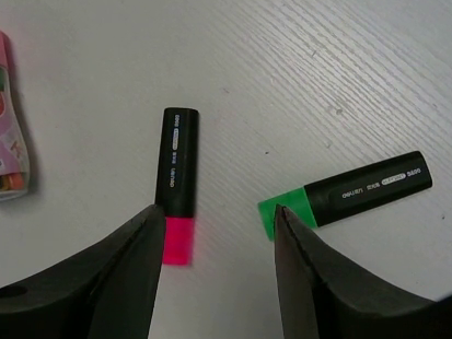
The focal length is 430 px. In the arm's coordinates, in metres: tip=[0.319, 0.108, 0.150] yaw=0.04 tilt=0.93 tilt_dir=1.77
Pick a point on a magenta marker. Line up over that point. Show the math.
Magenta marker: at (176, 182)
Where the gripper would land: (269, 201)
Offset right in the picture ≈ -0.061 m
Offset up in the picture ≈ 0.012 m
Picture right, in the arm's axes = (cos(yaw), sin(yaw)) = (cos(0.04), sin(0.04)) = (0.999, 0.040)
Picture up, in the arm's axes = (-sin(yaw), cos(yaw)) = (-0.040, 0.999)
Move = offset right × picture right + offset up × picture up = -0.061 × (0.999, 0.040) + 0.012 × (-0.040, 0.999) = (-0.061, 0.010) m
New position = tip + move = (0.319, 0.108) + (-0.061, 0.010) = (0.258, 0.118) m
Length of the move = √((-0.061)² + 0.010²) = 0.062 m
Lined up before the move (within 0.02 m)? 0.062 ≥ 0.02, so no
